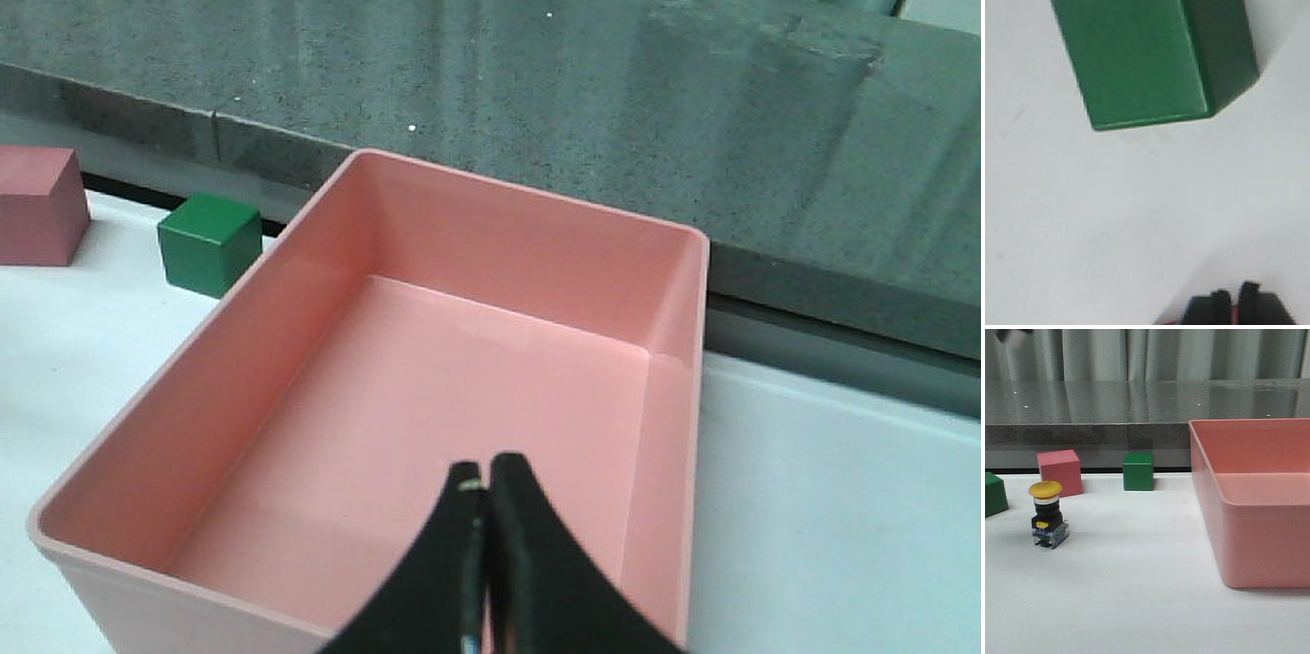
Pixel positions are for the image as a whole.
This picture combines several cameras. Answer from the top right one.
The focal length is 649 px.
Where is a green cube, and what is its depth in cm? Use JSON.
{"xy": [1155, 47], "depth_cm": 20.8}
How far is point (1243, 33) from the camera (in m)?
0.24
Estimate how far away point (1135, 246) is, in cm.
30.2
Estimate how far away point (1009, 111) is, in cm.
30.5
